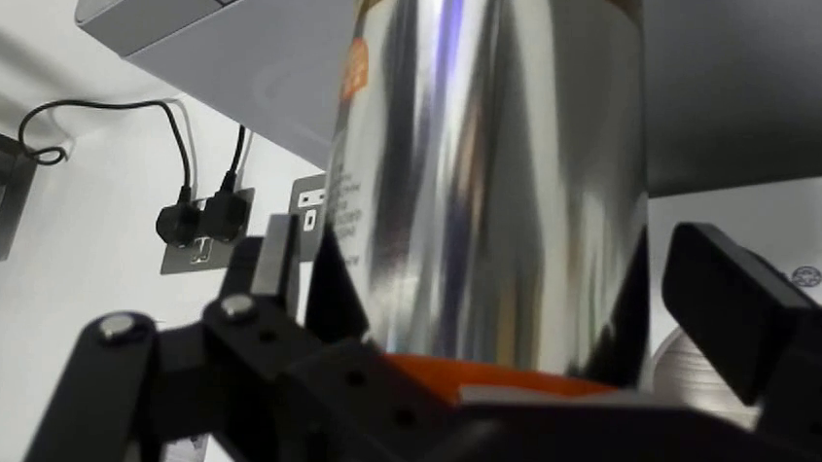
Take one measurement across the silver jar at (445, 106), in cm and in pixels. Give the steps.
Actual size ≈ 6.9 cm
Edge pixels: (339, 106), (643, 106)
Size in the image = 643 − 339 = 304 px
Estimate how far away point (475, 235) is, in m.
0.13
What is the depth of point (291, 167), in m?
0.69
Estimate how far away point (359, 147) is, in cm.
15.0
